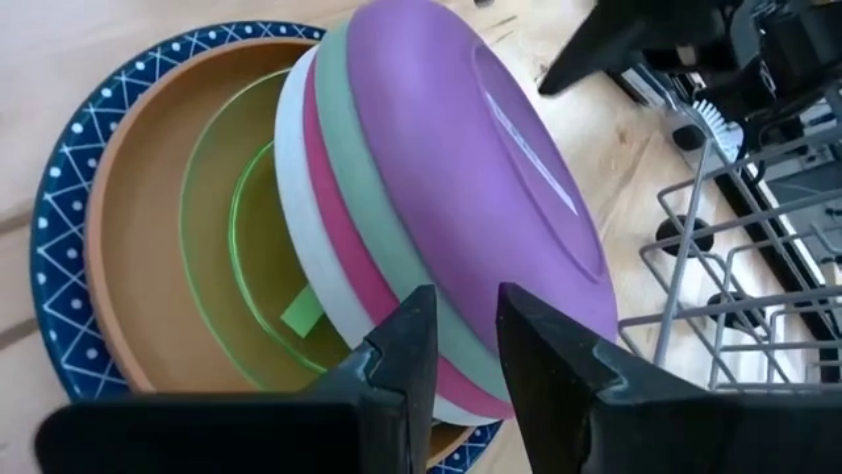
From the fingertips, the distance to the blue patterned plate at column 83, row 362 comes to 10.7 centimetres.
